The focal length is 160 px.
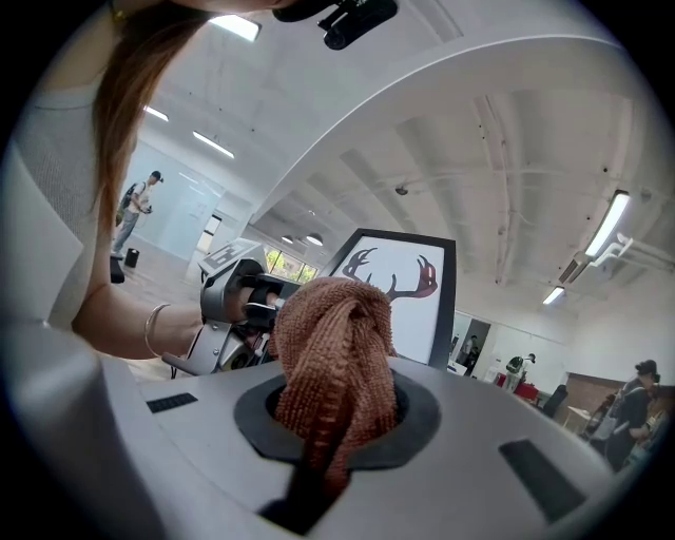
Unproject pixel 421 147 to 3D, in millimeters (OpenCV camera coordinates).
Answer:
(1363, -2139, 2077)

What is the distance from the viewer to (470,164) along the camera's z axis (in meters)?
1.743

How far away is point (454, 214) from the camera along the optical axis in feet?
10.019

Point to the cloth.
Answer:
[332, 348]

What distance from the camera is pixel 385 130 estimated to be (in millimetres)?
868

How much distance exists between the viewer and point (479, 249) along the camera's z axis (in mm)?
3438

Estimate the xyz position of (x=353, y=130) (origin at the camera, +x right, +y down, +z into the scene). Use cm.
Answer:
(11.0, -111.8, 98.3)

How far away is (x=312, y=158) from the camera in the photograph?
158.4cm

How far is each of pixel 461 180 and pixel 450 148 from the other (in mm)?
662

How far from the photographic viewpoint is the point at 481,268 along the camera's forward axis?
13.396ft

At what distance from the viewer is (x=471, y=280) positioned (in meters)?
5.077

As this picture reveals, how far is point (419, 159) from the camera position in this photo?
235.1 centimetres
